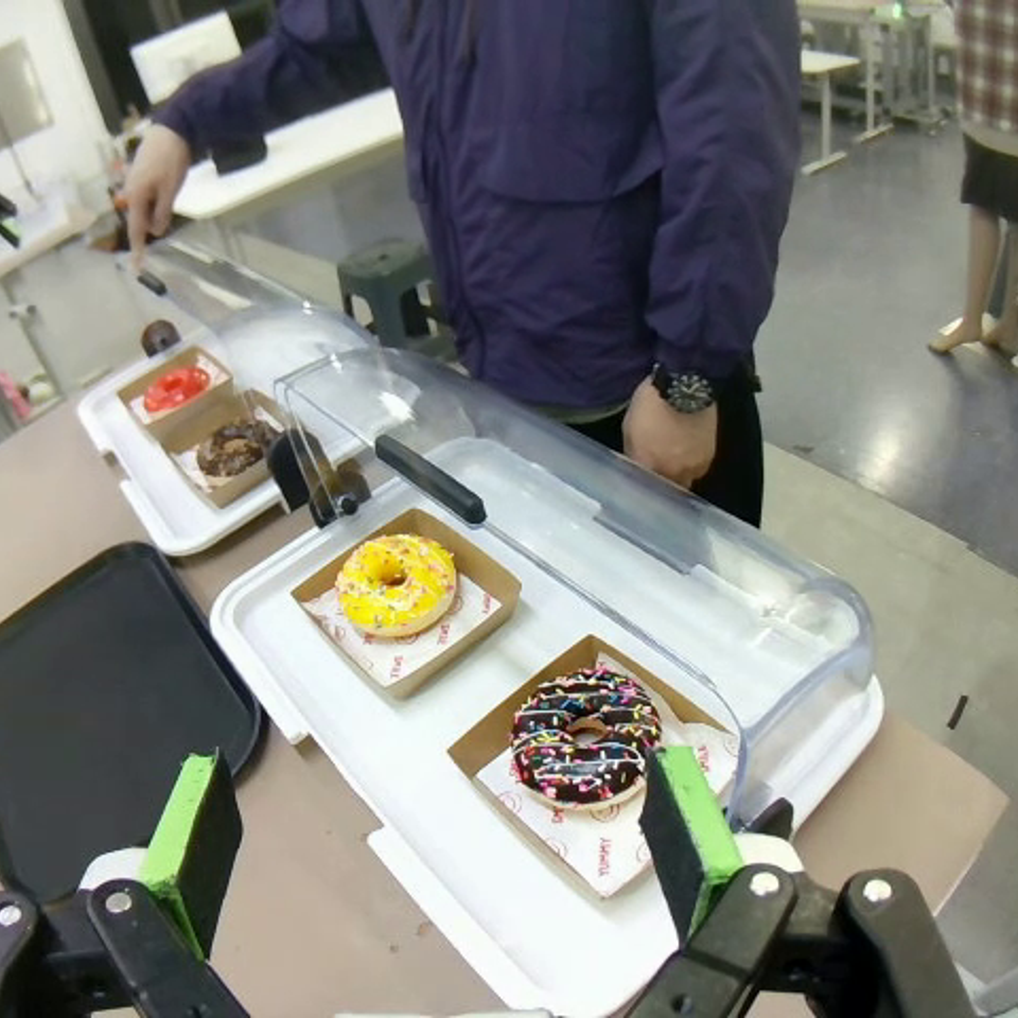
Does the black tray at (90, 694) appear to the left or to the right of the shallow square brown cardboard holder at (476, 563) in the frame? left
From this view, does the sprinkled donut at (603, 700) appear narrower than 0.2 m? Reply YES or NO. YES
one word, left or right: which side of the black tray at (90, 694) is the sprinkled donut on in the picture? right
